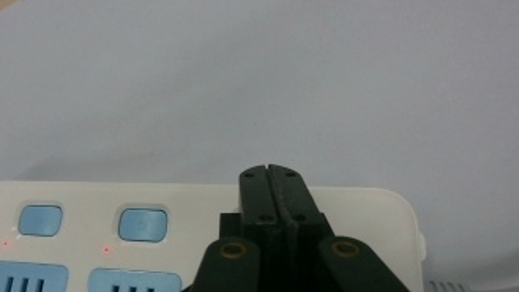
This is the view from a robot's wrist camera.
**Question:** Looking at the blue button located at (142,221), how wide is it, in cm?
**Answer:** 1.1

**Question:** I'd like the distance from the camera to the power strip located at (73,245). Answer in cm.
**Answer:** 12.4

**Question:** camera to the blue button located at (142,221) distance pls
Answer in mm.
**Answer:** 122

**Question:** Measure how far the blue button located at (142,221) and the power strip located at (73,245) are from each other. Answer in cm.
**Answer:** 2.7

